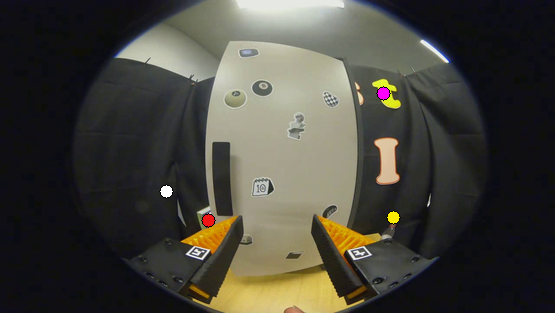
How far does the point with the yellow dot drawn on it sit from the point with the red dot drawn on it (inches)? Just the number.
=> 40.9
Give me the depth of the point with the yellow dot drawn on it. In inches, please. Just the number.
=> 24.6
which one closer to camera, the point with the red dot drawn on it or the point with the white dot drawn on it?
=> point with the red dot drawn on it
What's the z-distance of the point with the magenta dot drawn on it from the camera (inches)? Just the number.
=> 25.6
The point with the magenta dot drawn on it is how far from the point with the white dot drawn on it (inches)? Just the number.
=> 64.7
